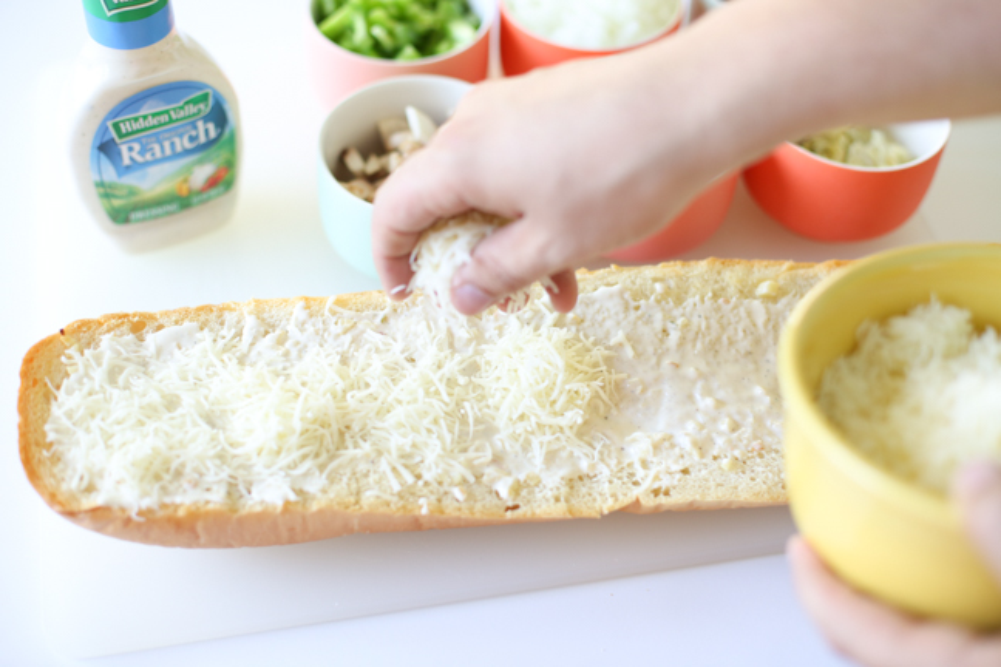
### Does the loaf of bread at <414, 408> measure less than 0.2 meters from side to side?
Yep

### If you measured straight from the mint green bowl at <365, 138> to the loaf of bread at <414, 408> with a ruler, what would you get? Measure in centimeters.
About 19.7 centimeters

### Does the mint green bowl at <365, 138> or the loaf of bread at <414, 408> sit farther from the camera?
The mint green bowl

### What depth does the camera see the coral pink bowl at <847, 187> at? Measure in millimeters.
About 637 millimeters

